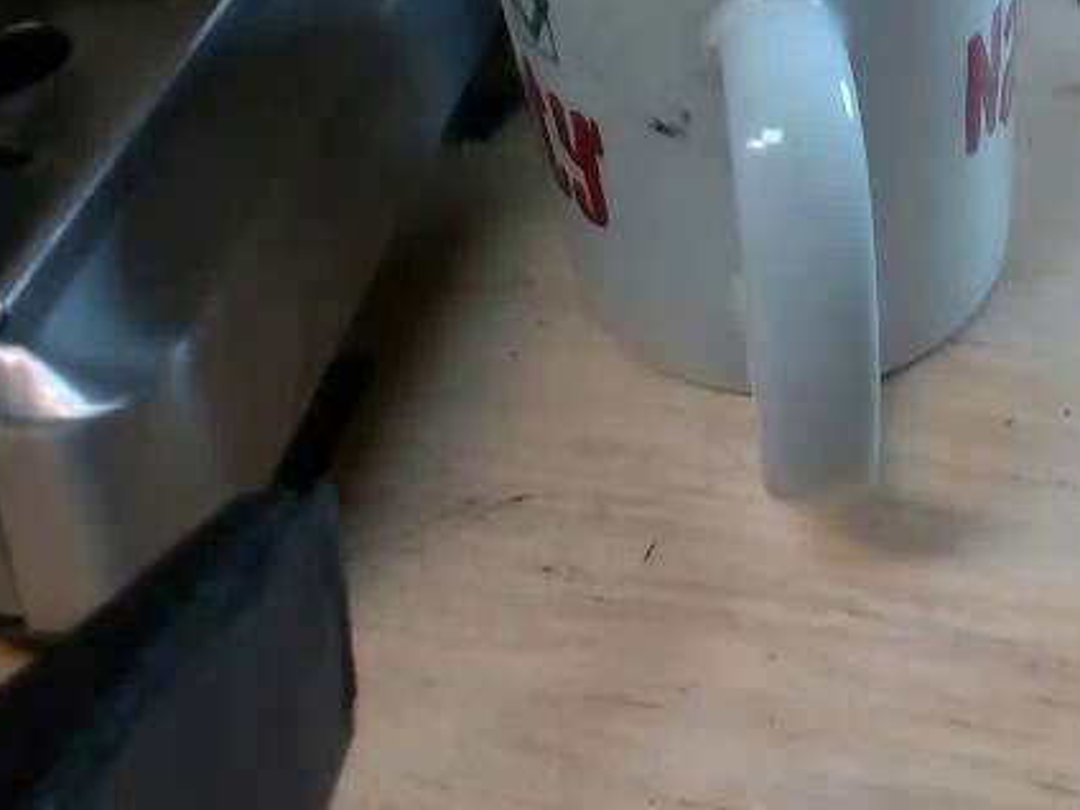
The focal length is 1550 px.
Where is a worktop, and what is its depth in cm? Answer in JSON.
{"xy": [1037, 607], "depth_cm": 22.4}
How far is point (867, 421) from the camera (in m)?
0.202
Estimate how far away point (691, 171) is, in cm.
22.6
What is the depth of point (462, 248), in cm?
29.3
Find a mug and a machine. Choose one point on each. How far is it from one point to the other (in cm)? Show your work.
Mug: at (745, 47), depth ~ 19.6 cm
Machine: at (146, 276), depth ~ 21.7 cm
Difference in the image plane ~ 8.8 cm
Depth difference = 21.7 - 19.6 = 2.1 cm
Distance = sqrt(difference in the image plane**2 + depth difference**2) = sqrt(8.8**2 + 2.1**2) = 9.0 cm
